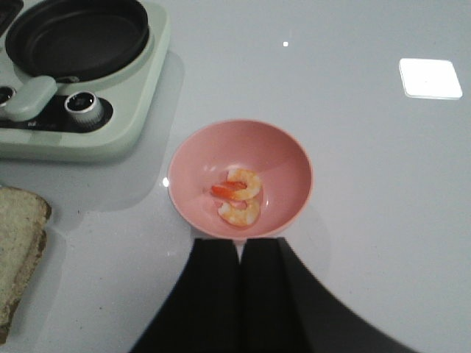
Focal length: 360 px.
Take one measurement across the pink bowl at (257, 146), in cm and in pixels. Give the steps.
Real size ≈ 13.2 cm
Edges: (168, 179), (313, 179)
Size in the image = 313 - 168 = 145 px
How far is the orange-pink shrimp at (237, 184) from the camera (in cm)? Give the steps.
Real size ≈ 4.3 cm
Edges: (219, 184), (260, 184)
Size in the image = 260 - 219 = 41 px
Depth = focal length × real size / size in the image = 360 × 4.3 / 41 = 37.8 cm
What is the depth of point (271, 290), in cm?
8.9
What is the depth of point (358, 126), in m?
0.437
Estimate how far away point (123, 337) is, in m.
0.312
